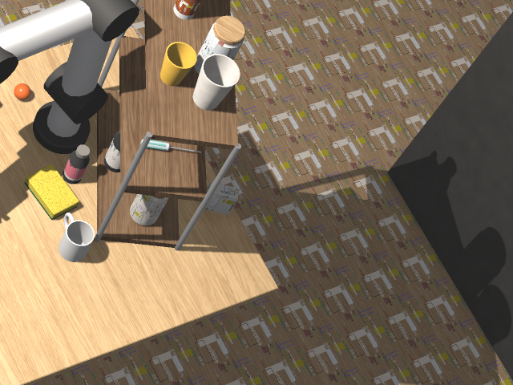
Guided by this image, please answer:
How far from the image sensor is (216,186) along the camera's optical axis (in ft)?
10.500

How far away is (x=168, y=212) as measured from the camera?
3.472 metres

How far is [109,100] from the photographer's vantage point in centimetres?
357.6

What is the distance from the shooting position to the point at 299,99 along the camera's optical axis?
4.945 metres

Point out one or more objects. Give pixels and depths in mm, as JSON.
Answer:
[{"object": "mug", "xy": [75, 239], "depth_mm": 3370}, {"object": "cup", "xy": [215, 81], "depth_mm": 3100}]

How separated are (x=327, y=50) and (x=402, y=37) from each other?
0.318 metres

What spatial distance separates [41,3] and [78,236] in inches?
63.96

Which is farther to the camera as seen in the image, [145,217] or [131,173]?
[145,217]

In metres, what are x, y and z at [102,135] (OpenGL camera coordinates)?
(-0.371, 0.138, -3.519)

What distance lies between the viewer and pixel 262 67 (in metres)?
4.960

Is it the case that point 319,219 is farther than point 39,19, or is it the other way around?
point 319,219

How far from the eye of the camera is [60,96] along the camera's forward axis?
10.929 ft

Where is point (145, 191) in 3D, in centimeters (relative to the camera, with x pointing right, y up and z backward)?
(-24.4, 0.3, -321.4)

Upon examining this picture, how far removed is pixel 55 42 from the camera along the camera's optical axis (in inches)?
119.78

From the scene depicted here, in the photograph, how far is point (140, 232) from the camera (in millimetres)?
3419

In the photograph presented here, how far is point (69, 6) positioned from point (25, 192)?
0.547 metres

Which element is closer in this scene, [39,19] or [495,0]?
[39,19]

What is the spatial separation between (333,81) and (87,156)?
5.947ft
